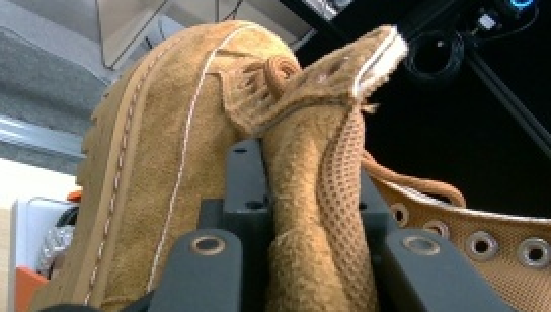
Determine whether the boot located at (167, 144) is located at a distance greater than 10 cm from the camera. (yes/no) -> Yes
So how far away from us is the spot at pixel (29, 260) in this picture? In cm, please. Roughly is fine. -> 37 cm
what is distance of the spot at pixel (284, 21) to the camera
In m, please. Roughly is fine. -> 1.64 m
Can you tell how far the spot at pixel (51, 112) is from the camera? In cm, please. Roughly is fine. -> 133 cm
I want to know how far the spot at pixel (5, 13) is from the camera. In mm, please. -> 1423 mm
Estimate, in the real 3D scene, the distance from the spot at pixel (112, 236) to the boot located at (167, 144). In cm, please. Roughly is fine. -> 4 cm
